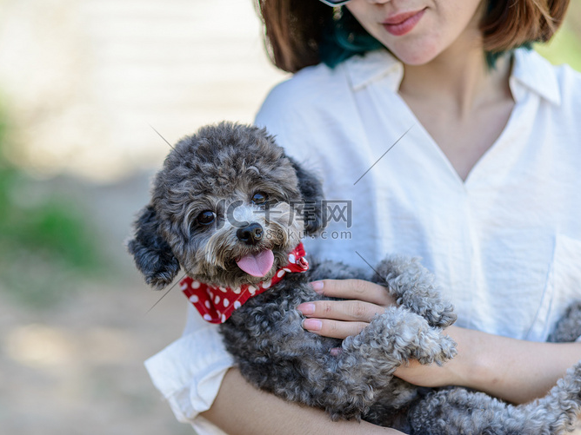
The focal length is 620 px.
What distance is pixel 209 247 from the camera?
7.75 ft

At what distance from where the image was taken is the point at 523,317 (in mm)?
2665

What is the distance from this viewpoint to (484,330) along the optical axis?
2655 millimetres

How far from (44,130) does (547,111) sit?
23.9ft

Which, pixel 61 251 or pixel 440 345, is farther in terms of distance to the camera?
pixel 61 251

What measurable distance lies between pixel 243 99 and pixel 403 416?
7856mm

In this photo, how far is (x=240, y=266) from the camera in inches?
94.1

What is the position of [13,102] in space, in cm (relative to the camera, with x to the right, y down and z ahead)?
(-374, -156, 826)

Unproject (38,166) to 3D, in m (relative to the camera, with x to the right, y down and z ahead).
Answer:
(-3.28, -0.67, 7.98)

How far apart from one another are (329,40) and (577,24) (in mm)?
8804

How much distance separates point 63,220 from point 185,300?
1.70 m

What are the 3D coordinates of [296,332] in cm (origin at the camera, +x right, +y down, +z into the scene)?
(2, 45, 240)

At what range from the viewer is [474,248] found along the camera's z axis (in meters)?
2.63

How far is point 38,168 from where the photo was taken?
7.95m

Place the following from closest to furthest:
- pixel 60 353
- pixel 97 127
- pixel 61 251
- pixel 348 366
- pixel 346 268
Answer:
pixel 348 366 < pixel 346 268 < pixel 60 353 < pixel 61 251 < pixel 97 127

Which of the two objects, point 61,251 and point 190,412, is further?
point 61,251

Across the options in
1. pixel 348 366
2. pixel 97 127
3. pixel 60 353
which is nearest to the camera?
pixel 348 366

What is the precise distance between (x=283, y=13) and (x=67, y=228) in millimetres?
4911

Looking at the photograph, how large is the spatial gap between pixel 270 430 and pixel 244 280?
587mm

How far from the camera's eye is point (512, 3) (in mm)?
2817

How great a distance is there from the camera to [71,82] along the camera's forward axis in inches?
361

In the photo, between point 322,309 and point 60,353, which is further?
point 60,353

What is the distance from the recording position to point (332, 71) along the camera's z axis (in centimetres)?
297
